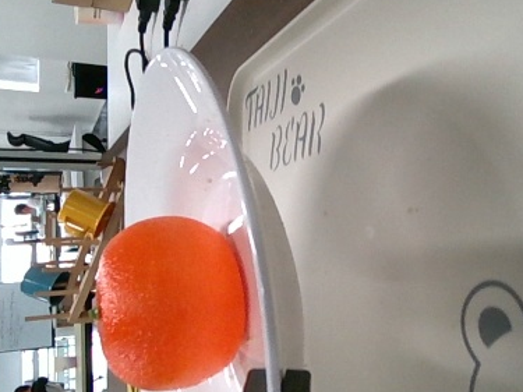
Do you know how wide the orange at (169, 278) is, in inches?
approx. 2.0 in
